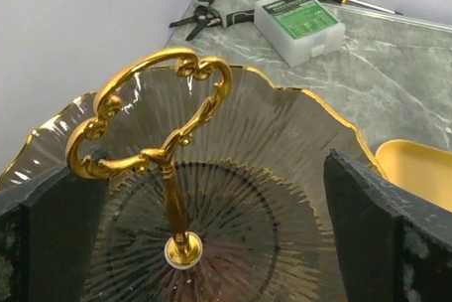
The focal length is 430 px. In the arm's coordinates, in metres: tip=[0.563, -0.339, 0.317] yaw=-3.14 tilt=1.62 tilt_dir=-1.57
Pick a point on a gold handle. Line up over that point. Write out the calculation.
Gold handle: pixel (151, 114)
Going straight down, the gripper lands at: (220, 227)
Offset right in the picture: about -0.037 m
Offset up in the picture: about 0.057 m
Picture right, in the arm's axes = (cos(yaw), sin(yaw)) = (cos(-3.14), sin(-3.14)) = (-1.000, -0.002)
Picture up, in the arm's axes = (-sin(yaw), cos(yaw)) = (0.002, -1.000)
Move = offset right * picture right + offset up * picture up = -0.037 * (-1.000, -0.002) + 0.057 * (0.002, -1.000) = (0.037, -0.057) m
Goal = tip + move = (0.563, -0.339) + (0.037, -0.057) = (0.600, -0.396) m
Distance to move = sqrt(0.037^2 + (-0.057)^2) = 0.068 m
Lined up already (within 0.02 m)? 0.068 >= 0.02, so no
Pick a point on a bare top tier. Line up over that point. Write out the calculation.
Bare top tier: pixel (279, 153)
Going straight down, the gripper lands at: (220, 227)
Offset right in the picture: about 0.027 m
Offset up in the picture: about 0.036 m
Picture right, in the arm's axes = (cos(yaw), sin(yaw)) = (cos(-3.14), sin(-3.14)) = (-1.000, -0.002)
Picture up, in the arm's axes = (-sin(yaw), cos(yaw)) = (0.002, -1.000)
Move = offset right * picture right + offset up * picture up = 0.027 * (-1.000, -0.002) + 0.036 * (0.002, -1.000) = (-0.027, -0.036) m
Goal = tip + move = (0.563, -0.339) + (-0.027, -0.036) = (0.536, -0.375) m
Distance to move = sqrt((-0.027)^2 + (-0.036)^2) = 0.045 m
Lined up already (within 0.02 m)? 0.045 >= 0.02, so no
